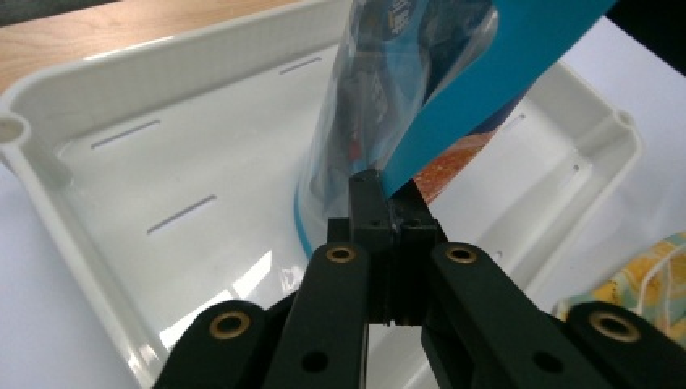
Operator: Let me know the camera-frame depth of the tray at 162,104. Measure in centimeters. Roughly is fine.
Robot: 19 centimeters
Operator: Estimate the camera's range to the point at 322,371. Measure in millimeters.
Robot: 47 millimeters
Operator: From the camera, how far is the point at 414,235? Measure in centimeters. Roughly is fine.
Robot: 8 centimeters
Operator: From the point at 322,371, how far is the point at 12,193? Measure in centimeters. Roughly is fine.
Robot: 18 centimeters
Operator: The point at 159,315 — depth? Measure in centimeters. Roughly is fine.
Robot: 15 centimeters
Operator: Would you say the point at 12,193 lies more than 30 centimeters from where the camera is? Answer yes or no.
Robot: no
